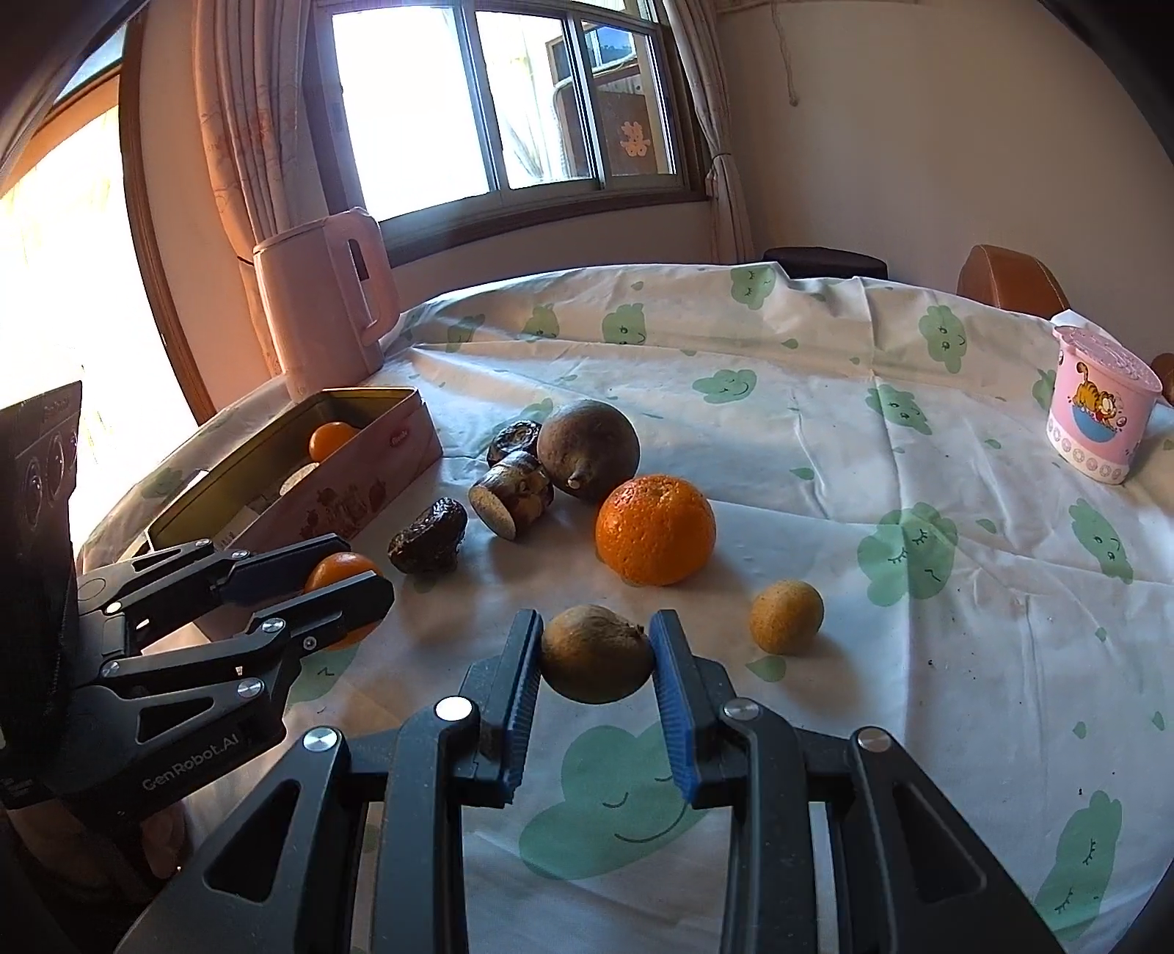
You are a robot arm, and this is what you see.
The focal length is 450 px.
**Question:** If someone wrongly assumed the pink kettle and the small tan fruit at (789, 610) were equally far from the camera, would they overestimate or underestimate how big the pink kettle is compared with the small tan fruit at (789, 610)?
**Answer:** underestimate

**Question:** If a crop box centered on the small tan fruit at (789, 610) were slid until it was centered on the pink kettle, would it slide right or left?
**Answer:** left

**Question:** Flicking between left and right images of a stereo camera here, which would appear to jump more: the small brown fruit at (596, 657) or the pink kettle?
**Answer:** the small brown fruit

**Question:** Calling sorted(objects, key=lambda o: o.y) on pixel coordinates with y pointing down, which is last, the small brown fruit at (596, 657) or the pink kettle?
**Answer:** the small brown fruit

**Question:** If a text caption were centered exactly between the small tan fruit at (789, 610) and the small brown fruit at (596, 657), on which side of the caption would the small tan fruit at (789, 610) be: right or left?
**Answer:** right

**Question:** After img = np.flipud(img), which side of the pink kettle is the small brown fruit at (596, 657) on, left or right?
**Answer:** right

